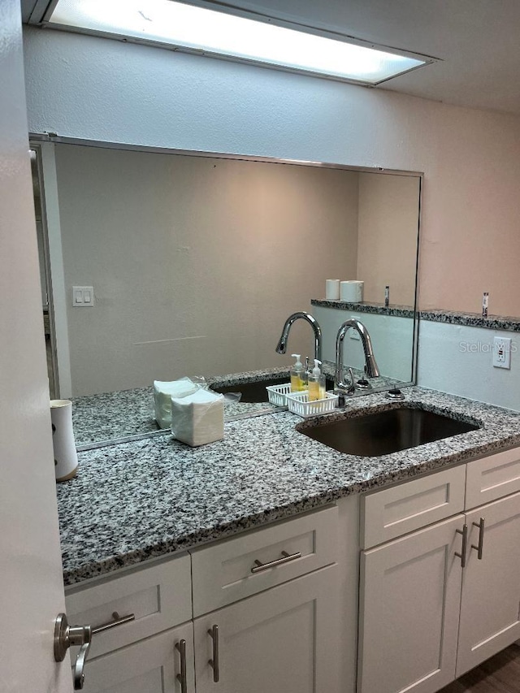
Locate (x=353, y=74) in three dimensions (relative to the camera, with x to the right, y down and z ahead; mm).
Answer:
(337, -978, 1808)

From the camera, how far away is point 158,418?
1.62 m

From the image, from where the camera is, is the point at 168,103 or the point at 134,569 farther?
the point at 168,103

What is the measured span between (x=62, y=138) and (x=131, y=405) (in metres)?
0.82

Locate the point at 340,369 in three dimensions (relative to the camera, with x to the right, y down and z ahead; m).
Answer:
(0.32, 0.09, 1.99)

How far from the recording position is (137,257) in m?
1.58

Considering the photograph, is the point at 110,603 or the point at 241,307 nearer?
the point at 110,603

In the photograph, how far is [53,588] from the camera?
69cm

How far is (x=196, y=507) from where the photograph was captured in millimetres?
1152

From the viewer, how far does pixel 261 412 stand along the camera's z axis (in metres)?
1.81

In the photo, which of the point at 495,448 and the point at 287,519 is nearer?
the point at 287,519

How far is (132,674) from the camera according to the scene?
40.2 inches

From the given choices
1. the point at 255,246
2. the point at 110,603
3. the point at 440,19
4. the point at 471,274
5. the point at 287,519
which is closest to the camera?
the point at 110,603

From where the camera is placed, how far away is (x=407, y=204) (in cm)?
215

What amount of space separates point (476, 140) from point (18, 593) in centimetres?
249

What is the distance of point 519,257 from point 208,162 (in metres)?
1.83

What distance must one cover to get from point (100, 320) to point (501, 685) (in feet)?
6.10

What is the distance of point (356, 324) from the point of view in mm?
1833

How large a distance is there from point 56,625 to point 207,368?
44.2 inches

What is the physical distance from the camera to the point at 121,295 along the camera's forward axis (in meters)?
1.57

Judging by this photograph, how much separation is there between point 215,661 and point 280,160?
4.96 feet

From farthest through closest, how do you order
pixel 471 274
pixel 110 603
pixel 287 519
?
pixel 471 274 → pixel 287 519 → pixel 110 603

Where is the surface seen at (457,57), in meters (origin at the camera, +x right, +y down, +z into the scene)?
(0.66, -0.96, 1.68)
